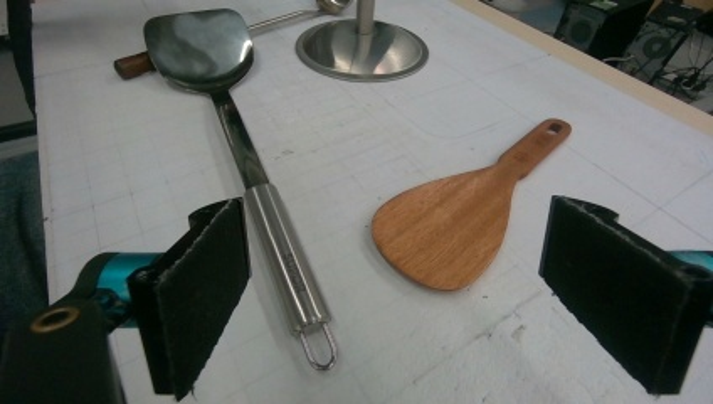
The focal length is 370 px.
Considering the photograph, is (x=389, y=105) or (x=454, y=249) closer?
(x=454, y=249)

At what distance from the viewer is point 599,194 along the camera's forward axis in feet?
0.887

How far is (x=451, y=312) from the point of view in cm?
20.3

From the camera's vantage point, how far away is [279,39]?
1.361 ft

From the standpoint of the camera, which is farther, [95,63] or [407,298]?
[95,63]

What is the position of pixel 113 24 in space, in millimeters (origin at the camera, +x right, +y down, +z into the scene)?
(-285, -207, 425)

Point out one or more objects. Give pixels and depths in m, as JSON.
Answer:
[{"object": "paddle", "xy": [454, 223], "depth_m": 0.236}]

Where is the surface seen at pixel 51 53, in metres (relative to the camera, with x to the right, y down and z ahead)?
(-0.314, -0.153, 0.374)

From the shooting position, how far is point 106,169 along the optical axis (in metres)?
0.265

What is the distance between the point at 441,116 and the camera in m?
0.327

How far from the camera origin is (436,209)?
0.797 ft

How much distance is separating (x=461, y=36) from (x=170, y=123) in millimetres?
344

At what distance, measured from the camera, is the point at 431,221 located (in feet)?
0.774

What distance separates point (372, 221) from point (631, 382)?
6.21 inches

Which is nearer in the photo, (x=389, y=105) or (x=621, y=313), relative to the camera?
(x=621, y=313)

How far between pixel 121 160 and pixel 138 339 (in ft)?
0.480

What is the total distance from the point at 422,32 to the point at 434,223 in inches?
12.08

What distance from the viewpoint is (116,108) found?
0.316 meters
